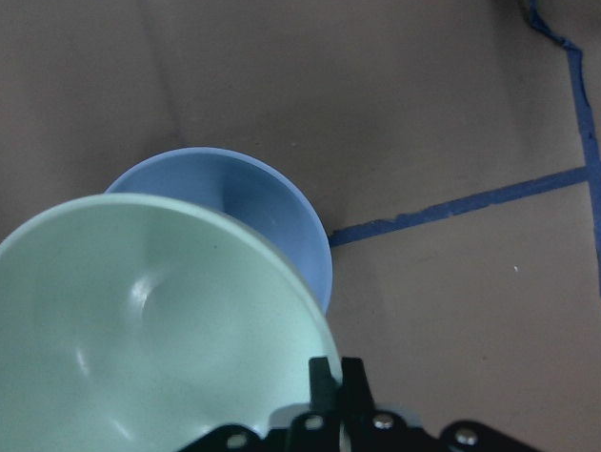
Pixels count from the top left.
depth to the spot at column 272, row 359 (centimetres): 17.9
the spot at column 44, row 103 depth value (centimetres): 27.3
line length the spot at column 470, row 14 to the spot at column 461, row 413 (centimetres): 26.7
